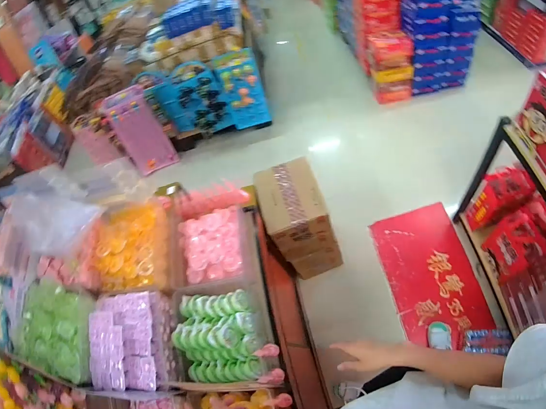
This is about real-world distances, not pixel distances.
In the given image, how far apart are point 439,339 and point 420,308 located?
0.660ft

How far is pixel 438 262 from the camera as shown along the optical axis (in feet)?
4.618

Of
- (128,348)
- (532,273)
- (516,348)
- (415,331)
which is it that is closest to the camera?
(516,348)

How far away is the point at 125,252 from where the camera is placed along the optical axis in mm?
857

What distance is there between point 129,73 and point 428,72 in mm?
2088

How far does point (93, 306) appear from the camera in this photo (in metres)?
0.804

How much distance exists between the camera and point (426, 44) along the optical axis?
1560 mm

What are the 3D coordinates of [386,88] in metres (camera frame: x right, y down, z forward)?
(0.796, -0.827, 1.900)

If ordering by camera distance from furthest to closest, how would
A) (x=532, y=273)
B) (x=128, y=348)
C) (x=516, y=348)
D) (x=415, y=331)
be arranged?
1. (x=415, y=331)
2. (x=532, y=273)
3. (x=128, y=348)
4. (x=516, y=348)

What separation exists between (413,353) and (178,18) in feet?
5.562

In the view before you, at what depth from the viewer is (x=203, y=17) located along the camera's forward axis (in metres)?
1.440

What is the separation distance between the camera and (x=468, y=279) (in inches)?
52.30

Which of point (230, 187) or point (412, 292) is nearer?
point (230, 187)

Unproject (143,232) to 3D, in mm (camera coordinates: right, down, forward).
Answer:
(-416, 96, 887)

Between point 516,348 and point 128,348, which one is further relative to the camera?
point 128,348

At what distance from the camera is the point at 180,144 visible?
218.2cm

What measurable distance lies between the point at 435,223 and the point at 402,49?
115.7 cm

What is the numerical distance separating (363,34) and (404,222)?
4.333 ft

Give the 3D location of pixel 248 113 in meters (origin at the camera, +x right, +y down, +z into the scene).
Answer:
(-0.174, -0.601, 1.937)

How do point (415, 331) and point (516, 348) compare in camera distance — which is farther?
point (415, 331)

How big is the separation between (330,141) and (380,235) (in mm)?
720

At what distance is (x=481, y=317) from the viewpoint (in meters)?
1.227

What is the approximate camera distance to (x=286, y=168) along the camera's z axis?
124.7cm
